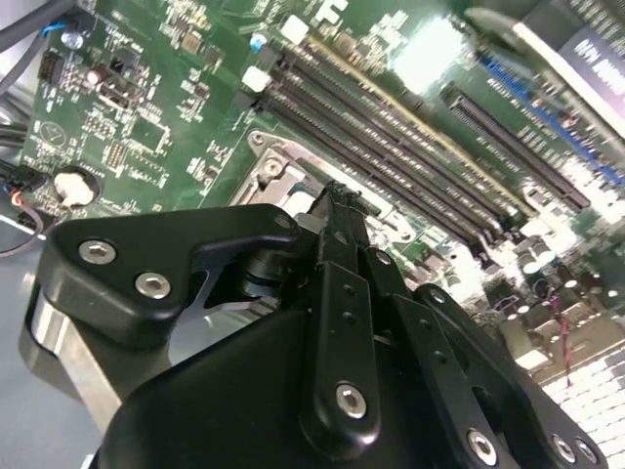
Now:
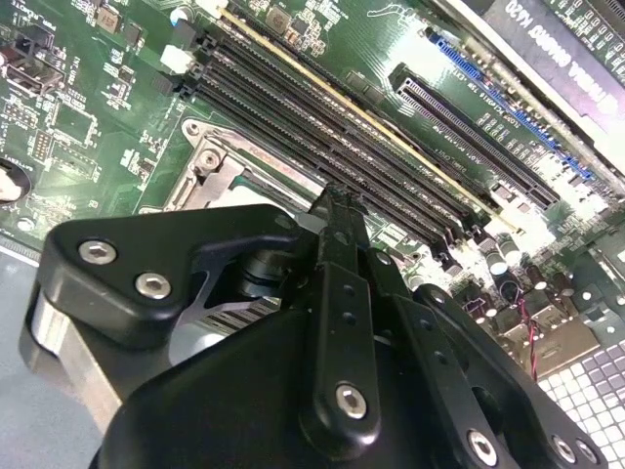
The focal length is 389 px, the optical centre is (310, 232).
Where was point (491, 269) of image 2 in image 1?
[525, 268]
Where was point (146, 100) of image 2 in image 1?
[217, 113]
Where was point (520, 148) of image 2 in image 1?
[556, 157]
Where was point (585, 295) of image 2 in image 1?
[610, 293]
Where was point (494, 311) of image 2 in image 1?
[526, 307]
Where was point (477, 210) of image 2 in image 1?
[513, 214]
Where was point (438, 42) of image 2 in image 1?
[490, 65]
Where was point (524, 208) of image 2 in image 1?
[557, 212]
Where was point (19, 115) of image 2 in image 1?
[98, 127]
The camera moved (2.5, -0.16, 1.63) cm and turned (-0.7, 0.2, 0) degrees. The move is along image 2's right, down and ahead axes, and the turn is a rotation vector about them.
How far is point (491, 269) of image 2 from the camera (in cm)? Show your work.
Match in image 1: (525, 268)
Lens distortion: small
Without the rotation = (525, 268) rotated by (0.7, -0.2, 0) degrees = (523, 263)
Parallax in x = 523 - 491 = 32 px
Pixels from centre = 523 - 310 = 213 px
Depth = (focal length * move right - pixels from centre * move ahead) / parallax = (389 * 2.5 - 213 * 1.63) / 32 = (972.5 - 347.19) / 32 = 625.31 / 32 = 19.5 cm
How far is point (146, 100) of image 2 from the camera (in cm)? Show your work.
Match in image 1: (217, 113)
Lens distortion: small
Without the rotation = (217, 113) rotated by (0.7, -0.2, 0) degrees = (215, 108)
Parallax in x = 215 - 146 = 69 px
Pixels from centre = 215 - 310 = -95 px
Depth = (focal length * move right - pixels from centre * move ahead) / parallax = (389 * 2.5 - (-95) * 1.63) / 69 = (972.5 - (-154.85)) / 69 = 1127.35 / 69 = 16.3 cm
